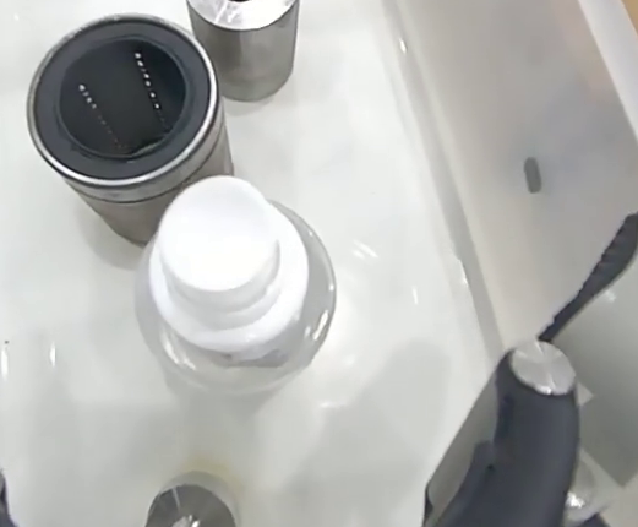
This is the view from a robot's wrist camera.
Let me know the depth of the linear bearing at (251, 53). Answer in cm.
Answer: 18.4
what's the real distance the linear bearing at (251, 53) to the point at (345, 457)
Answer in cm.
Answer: 13.5
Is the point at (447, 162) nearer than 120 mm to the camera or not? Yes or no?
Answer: no
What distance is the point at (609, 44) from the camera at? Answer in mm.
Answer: 124
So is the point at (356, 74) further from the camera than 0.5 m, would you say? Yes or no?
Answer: no
